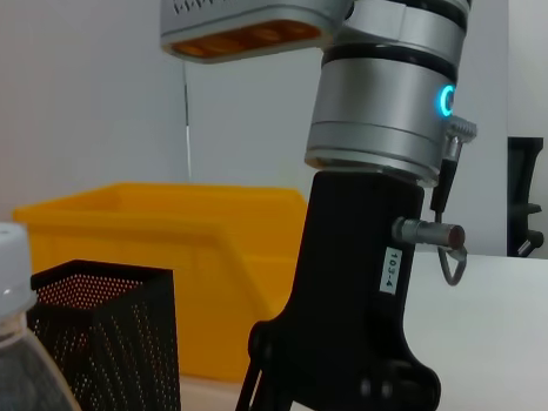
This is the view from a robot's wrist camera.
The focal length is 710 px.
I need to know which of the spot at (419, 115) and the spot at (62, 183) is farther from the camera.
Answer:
the spot at (62, 183)
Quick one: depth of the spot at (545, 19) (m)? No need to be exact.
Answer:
roughly 2.18 m
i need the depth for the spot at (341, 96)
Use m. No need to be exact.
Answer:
roughly 0.30 m
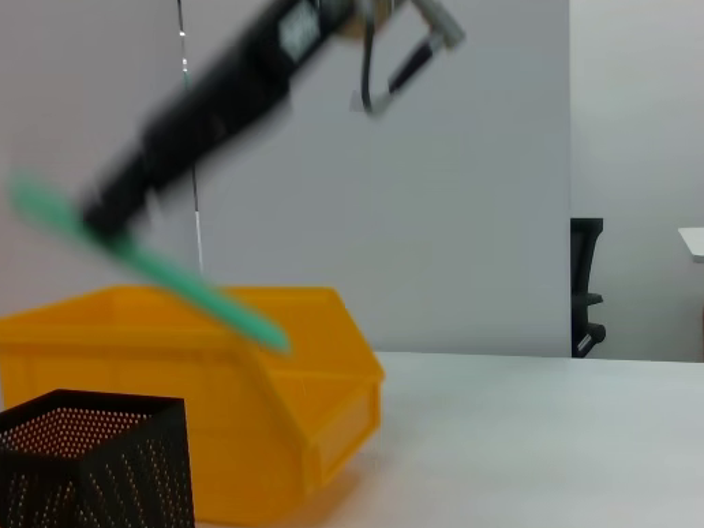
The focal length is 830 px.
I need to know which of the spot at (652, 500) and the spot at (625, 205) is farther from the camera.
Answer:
the spot at (625, 205)
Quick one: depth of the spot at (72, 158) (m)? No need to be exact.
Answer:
roughly 0.72 m
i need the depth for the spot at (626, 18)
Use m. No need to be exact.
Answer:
roughly 2.28 m
